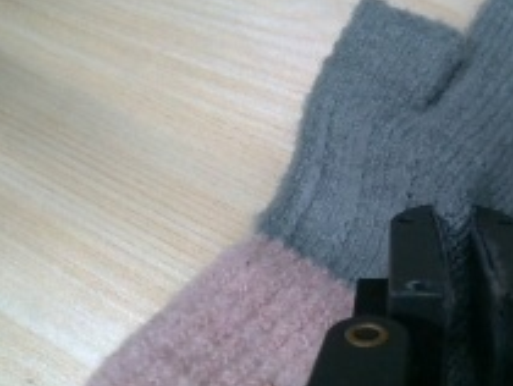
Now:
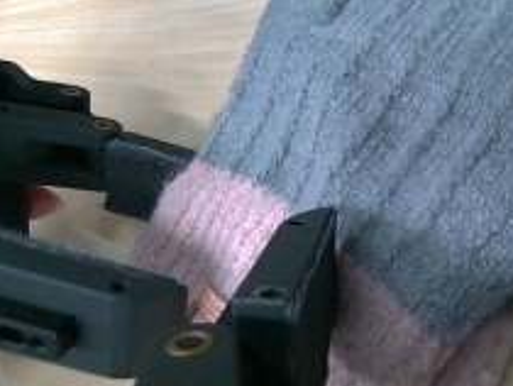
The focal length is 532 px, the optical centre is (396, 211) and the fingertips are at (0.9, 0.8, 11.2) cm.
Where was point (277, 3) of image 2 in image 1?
[353, 54]
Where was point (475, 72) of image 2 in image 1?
out of view
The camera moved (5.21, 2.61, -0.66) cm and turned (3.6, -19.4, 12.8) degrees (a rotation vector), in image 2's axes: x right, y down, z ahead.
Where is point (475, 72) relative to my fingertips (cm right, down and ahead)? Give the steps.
Match in image 1: out of view, so can't triangulate
Estimated depth ≈ 10.0 cm
Right of the camera = (x − centre x) × depth ÷ focal length = (475 − 396) × 10.0 ÷ 532 = 1.5 cm
Down from the camera = (y − centre y) × depth ÷ focal length = (72 − 211) × 10.0 ÷ 532 = -2.6 cm
From the fingertips = (right, down, depth) − fingertips = (1.5, -2.6, 10.0) − (0.9, 0.8, 11.2) = (0.6, -3.4, -1.2) cm
Would the fingertips close on that exact spot? no
